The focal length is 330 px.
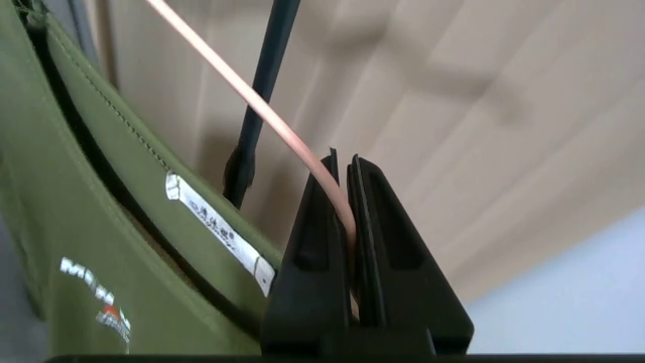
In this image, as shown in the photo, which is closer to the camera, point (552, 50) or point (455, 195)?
point (552, 50)

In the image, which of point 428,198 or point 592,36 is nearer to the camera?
point 592,36

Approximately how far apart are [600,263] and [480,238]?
223mm

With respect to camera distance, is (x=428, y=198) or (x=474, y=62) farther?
(x=428, y=198)

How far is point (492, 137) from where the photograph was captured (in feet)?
1.873

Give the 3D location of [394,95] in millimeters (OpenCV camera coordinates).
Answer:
(124, -137, 527)

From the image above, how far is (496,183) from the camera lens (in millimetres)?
637

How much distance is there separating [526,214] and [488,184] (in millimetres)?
121

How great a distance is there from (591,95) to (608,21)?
0.361ft

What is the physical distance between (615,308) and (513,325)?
0.220 metres

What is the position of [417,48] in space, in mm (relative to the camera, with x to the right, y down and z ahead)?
(142, -186, 463)

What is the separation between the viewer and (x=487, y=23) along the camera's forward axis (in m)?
0.435

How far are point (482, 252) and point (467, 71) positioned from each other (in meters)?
0.493

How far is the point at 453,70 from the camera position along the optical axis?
0.489 meters

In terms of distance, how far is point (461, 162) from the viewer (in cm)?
61.4

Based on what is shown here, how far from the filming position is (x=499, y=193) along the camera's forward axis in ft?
2.143

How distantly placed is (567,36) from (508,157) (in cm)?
21.5

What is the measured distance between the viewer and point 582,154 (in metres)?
0.559

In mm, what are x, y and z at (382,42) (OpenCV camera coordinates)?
(91, -192, 457)

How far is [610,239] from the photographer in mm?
642

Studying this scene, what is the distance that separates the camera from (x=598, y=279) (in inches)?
25.99
